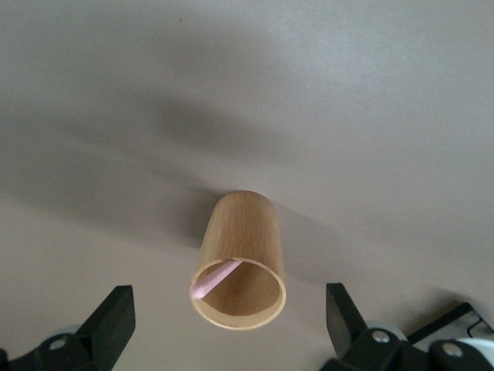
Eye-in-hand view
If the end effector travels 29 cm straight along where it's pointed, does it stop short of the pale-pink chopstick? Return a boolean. false
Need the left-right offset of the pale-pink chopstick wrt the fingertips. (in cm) The TCP must translate sideways to align with the pale-pink chopstick, by 2.4 cm to the left.
